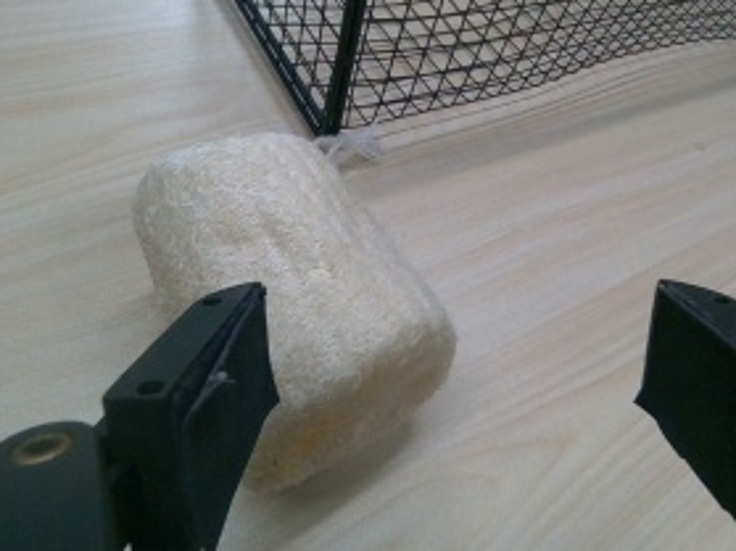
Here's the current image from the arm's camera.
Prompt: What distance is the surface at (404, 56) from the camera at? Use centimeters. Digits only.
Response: 26

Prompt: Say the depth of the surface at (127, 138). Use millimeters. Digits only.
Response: 212

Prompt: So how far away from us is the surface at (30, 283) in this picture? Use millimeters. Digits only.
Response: 178

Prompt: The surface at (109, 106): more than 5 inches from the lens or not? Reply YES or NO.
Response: YES

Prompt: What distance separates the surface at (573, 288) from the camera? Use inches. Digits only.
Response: 9

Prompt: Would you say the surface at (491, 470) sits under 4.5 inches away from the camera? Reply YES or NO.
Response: NO

